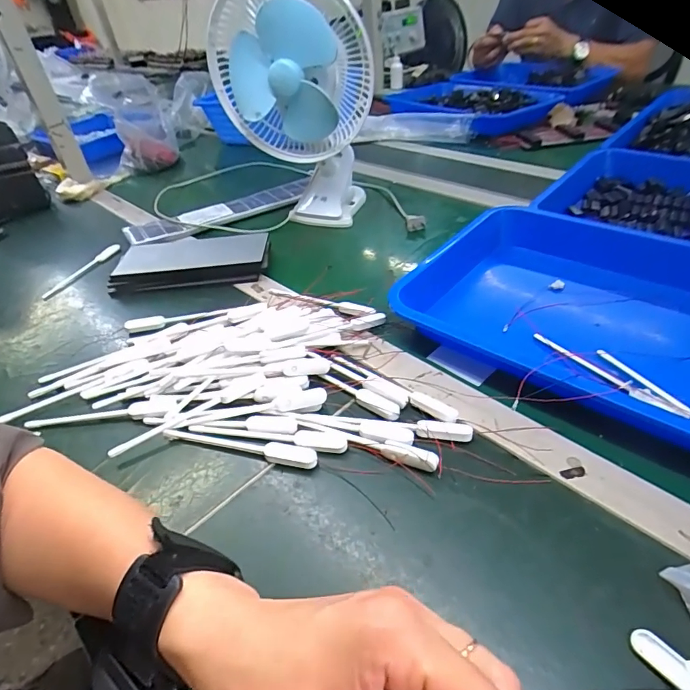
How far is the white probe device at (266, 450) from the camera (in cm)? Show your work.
Edges: (164, 432), (317, 461)
Real size ≈ 13.3 cm
Apparent size = √((317 − 164)² + (461 − 432)²) = 156 px
Focal length ≈ 450 px
Depth = focal length × real size / apparent size = 450 × 13.3 / 156 = 38.4 cm
